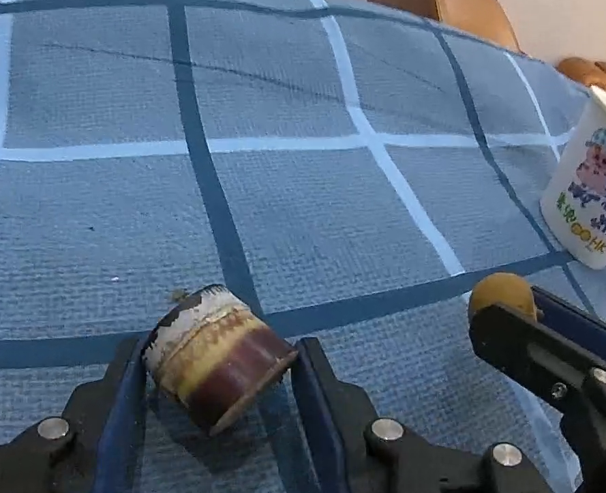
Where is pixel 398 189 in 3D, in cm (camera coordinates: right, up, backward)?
(5.3, 3.1, -22.5)

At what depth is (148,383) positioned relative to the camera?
0.391 feet

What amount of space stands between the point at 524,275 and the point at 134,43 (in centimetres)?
25.4

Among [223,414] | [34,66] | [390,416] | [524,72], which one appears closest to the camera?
[223,414]

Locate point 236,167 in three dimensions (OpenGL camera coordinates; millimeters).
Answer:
(-32, 39, -201)

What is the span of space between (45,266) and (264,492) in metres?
0.110

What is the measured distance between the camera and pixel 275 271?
16.6 cm

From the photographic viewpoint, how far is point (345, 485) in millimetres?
71

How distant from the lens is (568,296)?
0.216 m

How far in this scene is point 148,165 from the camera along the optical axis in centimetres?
18.5

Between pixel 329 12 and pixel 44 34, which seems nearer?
pixel 44 34

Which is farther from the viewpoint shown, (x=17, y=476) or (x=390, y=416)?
(x=390, y=416)

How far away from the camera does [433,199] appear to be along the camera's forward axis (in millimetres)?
228

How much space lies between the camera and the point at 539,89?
1.135 feet

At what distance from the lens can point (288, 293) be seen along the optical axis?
161 mm

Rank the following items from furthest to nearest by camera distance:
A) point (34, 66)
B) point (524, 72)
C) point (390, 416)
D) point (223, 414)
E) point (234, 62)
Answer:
point (524, 72), point (234, 62), point (34, 66), point (390, 416), point (223, 414)

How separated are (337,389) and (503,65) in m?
0.352

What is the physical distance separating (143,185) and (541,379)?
0.561ft

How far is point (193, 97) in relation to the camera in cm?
21.5

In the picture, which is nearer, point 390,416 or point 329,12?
point 390,416

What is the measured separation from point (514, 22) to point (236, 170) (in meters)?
2.654

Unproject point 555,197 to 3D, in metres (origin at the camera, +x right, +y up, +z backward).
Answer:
(0.180, 0.032, -0.254)

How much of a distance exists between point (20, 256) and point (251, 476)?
0.114m
